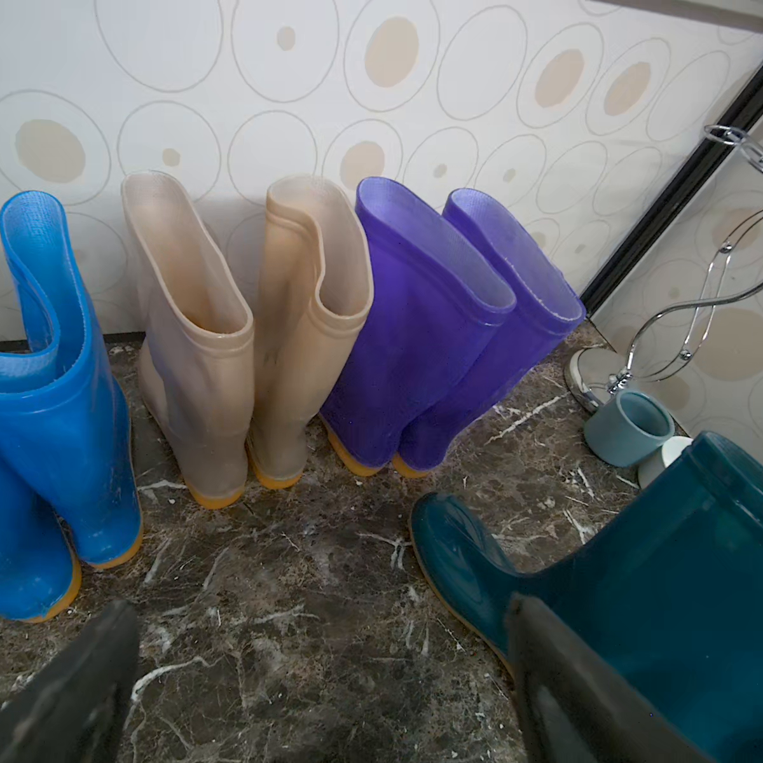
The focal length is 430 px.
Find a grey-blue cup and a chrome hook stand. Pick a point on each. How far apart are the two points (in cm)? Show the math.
Grey-blue cup: at (628, 427), depth: about 54.0 cm
Chrome hook stand: at (599, 372), depth: about 67.4 cm
Gap in the image plane: about 8.5 cm
Depth gap = 67.4 - 54.0 = 13.4 cm
Total distance = sqrt(gap in the image plane^2 + depth gap^2) = sqrt(8.5^2 + 13.4^2) = 15.9 cm
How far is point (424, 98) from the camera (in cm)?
48.4
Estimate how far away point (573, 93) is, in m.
0.527
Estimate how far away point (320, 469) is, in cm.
50.1
